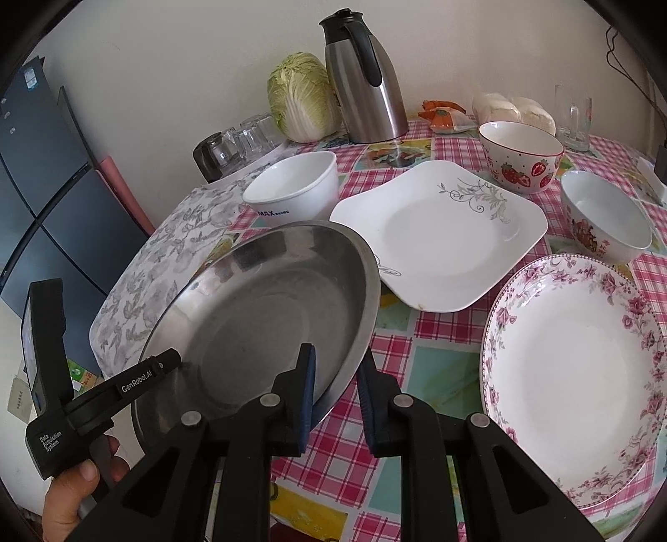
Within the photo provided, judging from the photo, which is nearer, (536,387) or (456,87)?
(536,387)

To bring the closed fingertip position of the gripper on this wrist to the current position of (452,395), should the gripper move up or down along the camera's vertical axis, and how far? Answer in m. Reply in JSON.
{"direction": "down", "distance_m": 0.033}

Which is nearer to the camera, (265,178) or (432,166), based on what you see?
(432,166)

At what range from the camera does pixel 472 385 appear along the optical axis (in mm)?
139

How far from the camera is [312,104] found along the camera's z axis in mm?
418

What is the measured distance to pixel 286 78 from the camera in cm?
37.1

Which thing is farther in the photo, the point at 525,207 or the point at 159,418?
the point at 525,207

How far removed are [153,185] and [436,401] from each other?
1430 mm

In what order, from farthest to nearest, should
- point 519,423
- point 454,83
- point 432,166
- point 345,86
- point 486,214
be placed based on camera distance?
1. point 454,83
2. point 345,86
3. point 432,166
4. point 486,214
5. point 519,423

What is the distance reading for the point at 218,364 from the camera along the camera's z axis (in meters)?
0.197

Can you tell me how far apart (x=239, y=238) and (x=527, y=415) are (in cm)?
37.1

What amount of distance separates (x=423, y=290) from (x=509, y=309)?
65 millimetres

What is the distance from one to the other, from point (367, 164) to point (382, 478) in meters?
0.384

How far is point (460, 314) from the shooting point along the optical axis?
0.572 feet

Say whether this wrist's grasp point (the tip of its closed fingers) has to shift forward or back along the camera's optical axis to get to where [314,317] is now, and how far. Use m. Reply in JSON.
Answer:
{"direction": "forward", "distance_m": 0.057}

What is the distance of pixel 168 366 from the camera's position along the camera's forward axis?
18.1 centimetres

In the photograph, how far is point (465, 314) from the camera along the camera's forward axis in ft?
0.568

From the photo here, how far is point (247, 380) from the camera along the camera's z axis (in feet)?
0.573

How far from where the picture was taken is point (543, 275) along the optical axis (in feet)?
0.473

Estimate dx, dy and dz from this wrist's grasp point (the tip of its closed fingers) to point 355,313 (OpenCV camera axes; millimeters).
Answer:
(13, -20, 30)

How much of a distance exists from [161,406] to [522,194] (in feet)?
1.407

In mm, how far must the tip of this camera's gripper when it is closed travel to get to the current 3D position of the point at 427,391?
71

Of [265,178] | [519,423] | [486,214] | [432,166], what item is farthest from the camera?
[265,178]

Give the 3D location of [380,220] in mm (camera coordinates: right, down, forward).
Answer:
(50, -68, 254)

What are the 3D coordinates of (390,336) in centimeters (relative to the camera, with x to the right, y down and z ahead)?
(4.3, 3.6, 18.3)

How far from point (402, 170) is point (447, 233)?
0.152m

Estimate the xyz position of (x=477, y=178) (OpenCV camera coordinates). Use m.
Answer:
(0.158, -0.118, 0.227)
